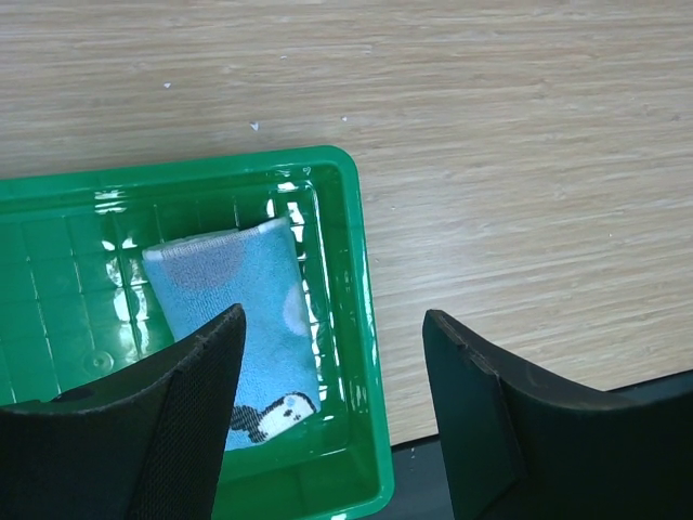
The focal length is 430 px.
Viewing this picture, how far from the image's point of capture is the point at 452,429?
0.369 feet

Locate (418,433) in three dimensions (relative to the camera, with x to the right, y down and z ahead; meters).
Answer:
(0.060, 0.145, 0.358)

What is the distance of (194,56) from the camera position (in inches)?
11.37

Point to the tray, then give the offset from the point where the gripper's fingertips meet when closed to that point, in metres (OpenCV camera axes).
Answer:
(357,248), offset (0.010, -0.027, 0.117)

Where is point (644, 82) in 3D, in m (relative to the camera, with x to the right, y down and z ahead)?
(0.263, -0.159, 0.371)

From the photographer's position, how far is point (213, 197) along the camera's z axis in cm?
30.0

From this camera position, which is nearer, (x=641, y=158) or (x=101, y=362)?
(x=101, y=362)

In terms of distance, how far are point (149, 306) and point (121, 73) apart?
15.8 centimetres

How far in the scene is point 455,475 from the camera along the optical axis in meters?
0.110

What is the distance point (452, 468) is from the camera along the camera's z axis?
11.2 centimetres

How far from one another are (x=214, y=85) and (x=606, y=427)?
0.309 m

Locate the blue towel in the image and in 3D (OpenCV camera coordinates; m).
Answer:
[227,277], at (-0.070, 0.009, 0.248)

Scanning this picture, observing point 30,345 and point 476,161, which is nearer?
point 30,345

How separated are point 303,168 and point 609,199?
286 mm

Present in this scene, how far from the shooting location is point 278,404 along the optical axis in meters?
0.265

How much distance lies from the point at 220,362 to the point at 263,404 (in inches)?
6.28

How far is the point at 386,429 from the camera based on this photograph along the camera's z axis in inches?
11.18

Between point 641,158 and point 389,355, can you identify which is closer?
point 389,355

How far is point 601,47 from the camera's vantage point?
0.358 metres
